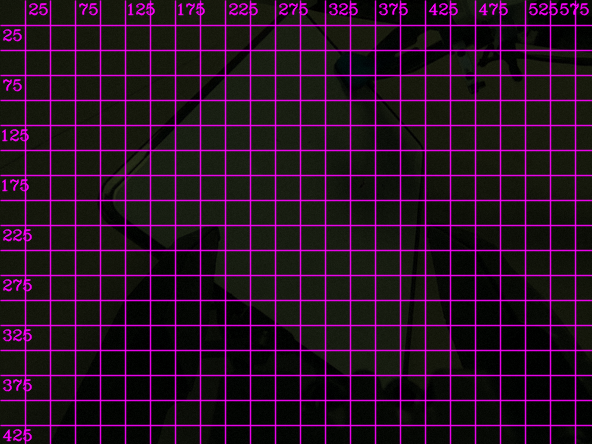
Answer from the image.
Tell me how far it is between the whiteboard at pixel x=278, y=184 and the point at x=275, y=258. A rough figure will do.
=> ~0.05 m.
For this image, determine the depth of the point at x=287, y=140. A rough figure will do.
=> ~0.24 m.
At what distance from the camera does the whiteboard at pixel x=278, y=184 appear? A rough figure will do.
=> ~0.22 m.
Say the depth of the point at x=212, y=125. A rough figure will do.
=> ~0.20 m.
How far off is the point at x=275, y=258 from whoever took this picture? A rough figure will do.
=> ~0.20 m.
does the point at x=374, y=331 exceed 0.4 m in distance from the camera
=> No.
